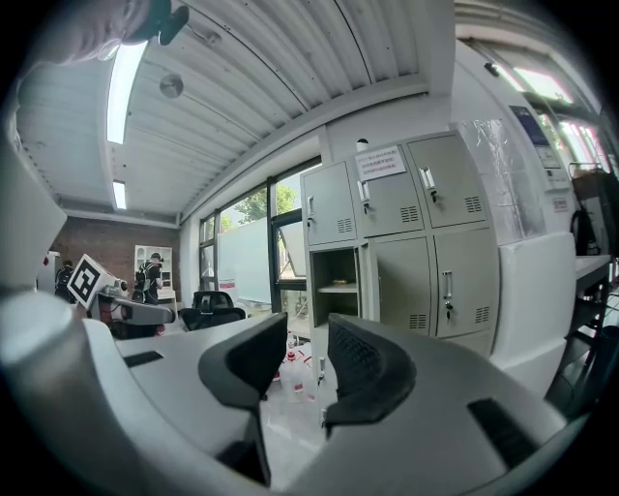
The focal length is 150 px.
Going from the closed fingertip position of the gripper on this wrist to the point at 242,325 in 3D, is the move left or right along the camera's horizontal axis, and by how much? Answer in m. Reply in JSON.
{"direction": "left", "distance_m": 0.034}

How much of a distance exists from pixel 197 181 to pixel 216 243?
51.30 inches

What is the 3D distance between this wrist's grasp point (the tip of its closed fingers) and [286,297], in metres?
1.925

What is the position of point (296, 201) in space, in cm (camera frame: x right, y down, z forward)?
(-15.4, -55.8, 185.1)

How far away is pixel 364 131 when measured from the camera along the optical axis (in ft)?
3.618

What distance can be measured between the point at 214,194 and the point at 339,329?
311.5cm

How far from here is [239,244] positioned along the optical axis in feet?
8.000

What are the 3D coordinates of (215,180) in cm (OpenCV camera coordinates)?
(-165.8, -114.5, 222.8)

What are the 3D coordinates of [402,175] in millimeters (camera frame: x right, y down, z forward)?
(424, -310, 554)

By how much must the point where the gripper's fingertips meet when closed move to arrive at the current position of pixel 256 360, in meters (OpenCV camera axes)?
(-0.022, 0.011, -0.040)

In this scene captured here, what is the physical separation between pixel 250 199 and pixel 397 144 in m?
2.322

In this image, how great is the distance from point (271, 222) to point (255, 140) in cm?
114.7

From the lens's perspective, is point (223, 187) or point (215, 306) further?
point (223, 187)

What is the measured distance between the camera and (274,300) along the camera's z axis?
1.802m

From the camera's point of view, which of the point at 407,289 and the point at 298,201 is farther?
the point at 298,201

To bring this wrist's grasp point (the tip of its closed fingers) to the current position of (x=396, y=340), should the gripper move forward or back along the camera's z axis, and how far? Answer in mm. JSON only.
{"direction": "back", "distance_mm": 48}

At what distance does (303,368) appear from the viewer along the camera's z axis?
102.8 cm

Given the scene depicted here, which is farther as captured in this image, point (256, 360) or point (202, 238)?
point (202, 238)

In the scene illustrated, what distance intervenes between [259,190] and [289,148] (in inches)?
36.67

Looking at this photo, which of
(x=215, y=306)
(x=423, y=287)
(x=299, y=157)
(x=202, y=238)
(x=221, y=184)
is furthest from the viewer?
(x=202, y=238)

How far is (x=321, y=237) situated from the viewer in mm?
752

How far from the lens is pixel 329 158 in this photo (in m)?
1.258

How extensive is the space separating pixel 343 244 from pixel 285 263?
1367mm

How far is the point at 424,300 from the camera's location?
486mm

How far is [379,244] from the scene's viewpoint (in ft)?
1.965

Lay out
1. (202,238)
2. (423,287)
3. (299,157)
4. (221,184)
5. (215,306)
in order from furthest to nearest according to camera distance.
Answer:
1. (202,238)
2. (221,184)
3. (299,157)
4. (215,306)
5. (423,287)

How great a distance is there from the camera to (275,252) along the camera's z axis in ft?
6.208
